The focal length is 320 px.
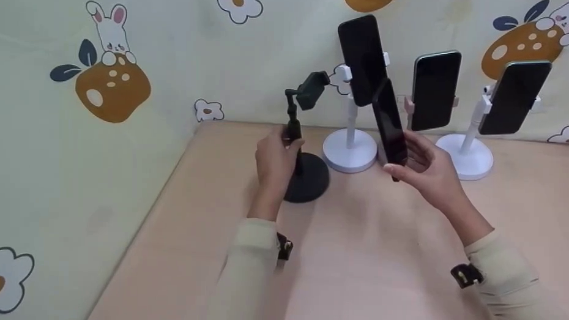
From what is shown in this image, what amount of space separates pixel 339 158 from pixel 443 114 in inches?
9.79

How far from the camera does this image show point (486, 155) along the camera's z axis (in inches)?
26.28

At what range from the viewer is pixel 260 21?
0.604 m

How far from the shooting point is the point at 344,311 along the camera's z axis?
522mm

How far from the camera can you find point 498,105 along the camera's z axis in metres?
0.484

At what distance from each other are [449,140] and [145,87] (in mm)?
657

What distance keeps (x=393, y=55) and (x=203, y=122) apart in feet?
1.743

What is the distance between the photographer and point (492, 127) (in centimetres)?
51.9

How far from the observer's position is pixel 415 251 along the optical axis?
1.859ft

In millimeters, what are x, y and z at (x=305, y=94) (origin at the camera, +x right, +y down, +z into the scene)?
(33, -100, 484)

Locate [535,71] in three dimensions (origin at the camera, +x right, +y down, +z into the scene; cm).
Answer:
(37.9, -13.3, 44.0)

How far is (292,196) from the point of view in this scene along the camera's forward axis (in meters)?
0.680

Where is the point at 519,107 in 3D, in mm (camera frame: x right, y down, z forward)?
(388, -86, 484)

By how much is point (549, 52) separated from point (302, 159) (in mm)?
517

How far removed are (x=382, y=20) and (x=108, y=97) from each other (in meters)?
0.479

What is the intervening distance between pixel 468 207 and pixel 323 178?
0.328 meters

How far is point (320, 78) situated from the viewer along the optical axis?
0.520 m

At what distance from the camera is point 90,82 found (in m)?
0.531
